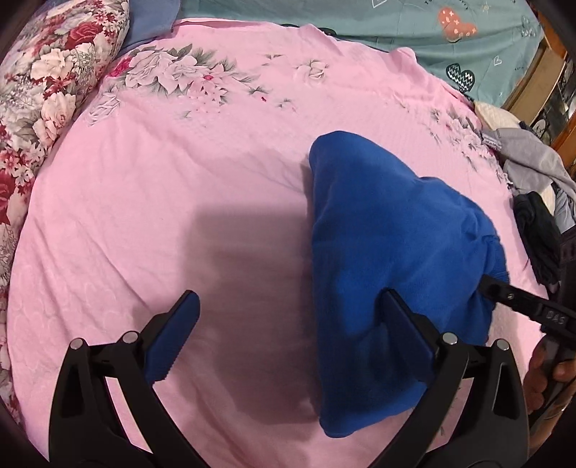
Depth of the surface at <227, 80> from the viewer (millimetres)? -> The surface at <227, 80> sits about 240mm away.
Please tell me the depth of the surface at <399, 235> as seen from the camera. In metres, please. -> That's 0.105m.
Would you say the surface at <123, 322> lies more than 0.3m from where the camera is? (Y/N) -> N
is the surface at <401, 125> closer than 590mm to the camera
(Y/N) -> Y
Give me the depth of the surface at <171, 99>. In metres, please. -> Close to 0.210m.
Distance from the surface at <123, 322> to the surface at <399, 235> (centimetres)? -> About 18.7cm, straight-line.
